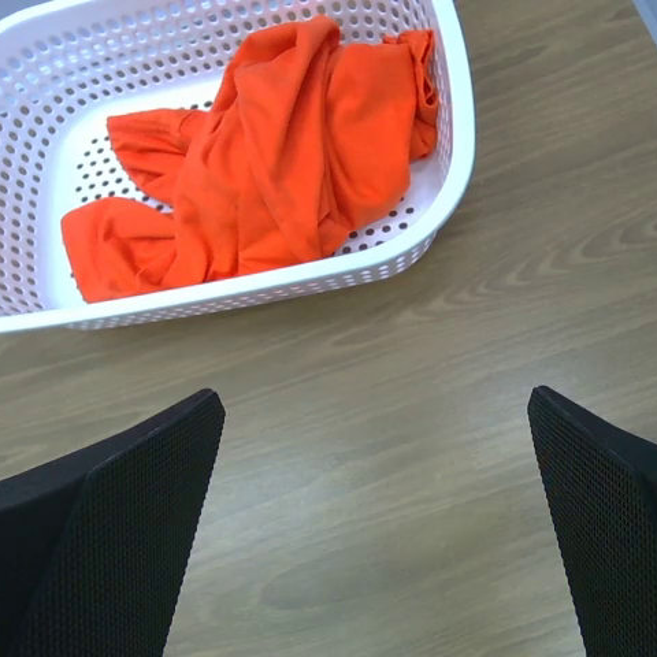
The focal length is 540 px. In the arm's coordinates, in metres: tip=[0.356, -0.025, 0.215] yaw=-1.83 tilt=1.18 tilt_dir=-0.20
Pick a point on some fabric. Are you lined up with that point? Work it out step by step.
Fabric: pixel (316, 123)
Going straight down, the gripper lands at: (436, 458)
Error right in the image: about -0.059 m
Error up in the image: about 0.195 m
Image right, in the arm's axes = (cos(yaw), sin(yaw)) = (cos(-1.83), sin(-1.83)) = (-0.256, -0.967)
Image up, in the arm's axes = (-sin(yaw), cos(yaw)) = (0.967, -0.256)
Move = error right * image right + error up * image up = -0.059 * (-0.256, -0.967) + 0.195 * (0.967, -0.256) = (0.204, 0.007) m
New position = tip + move = (0.356, -0.025) + (0.204, 0.007) = (0.560, -0.018) m
Distance to move = sqrt(0.204^2 + 0.007^2) = 0.204 m
Lined up (within 0.02 m)? 0.204 >= 0.02, so no
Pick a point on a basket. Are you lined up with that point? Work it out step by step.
Basket: pixel (37, 85)
Going straight down, the gripper lands at: (436, 458)
Error right in the image: about -0.290 m
Error up in the image: about 0.281 m
Image right, in the arm's axes = (cos(yaw), sin(yaw)) = (cos(-1.83), sin(-1.83)) = (-0.256, -0.967)
Image up, in the arm's axes = (-sin(yaw), cos(yaw)) = (0.967, -0.256)
Move = error right * image right + error up * image up = -0.290 * (-0.256, -0.967) + 0.281 * (0.967, -0.256) = (0.346, 0.208) m
New position = tip + move = (0.356, -0.025) + (0.346, 0.208) = (0.702, 0.183) m
Distance to move = sqrt(0.346^2 + 0.208^2) = 0.404 m
Lined up (within 0.02 m)? 0.404 >= 0.02, so no
